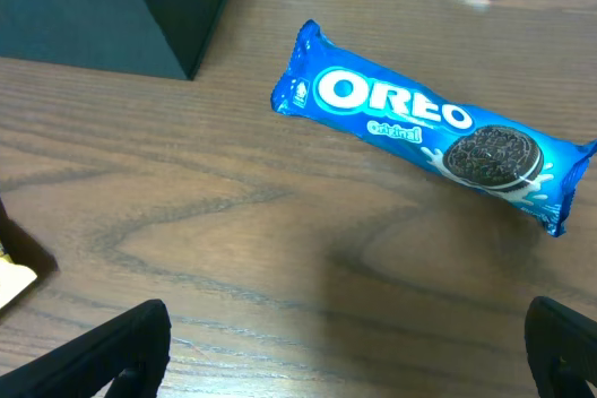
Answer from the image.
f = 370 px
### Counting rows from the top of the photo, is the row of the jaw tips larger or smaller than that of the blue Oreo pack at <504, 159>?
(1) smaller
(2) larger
(2)

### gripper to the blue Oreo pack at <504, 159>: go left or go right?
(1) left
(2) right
(2)

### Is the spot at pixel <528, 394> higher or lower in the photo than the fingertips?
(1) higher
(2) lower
(2)

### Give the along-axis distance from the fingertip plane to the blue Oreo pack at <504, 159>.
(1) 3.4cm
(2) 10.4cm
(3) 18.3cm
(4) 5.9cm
(2)

